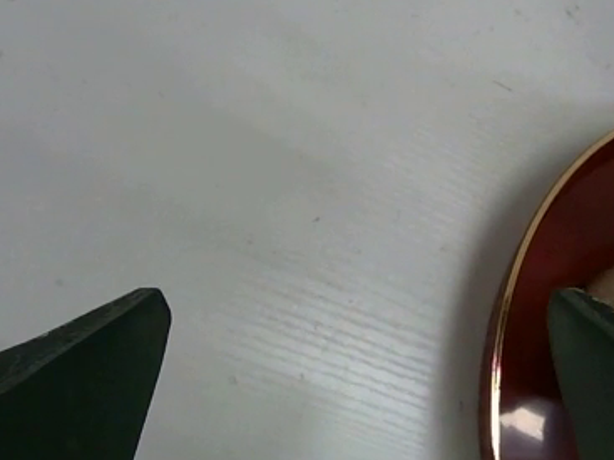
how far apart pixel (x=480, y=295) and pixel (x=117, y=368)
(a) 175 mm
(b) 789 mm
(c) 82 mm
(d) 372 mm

a

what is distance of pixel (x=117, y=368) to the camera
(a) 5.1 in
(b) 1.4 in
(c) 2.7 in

a

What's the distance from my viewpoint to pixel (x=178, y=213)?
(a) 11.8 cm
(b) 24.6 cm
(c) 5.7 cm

b

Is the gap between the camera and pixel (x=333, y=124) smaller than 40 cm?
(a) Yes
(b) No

a

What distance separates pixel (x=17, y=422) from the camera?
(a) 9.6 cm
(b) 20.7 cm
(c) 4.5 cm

a

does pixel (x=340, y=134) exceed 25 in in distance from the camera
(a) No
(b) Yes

a

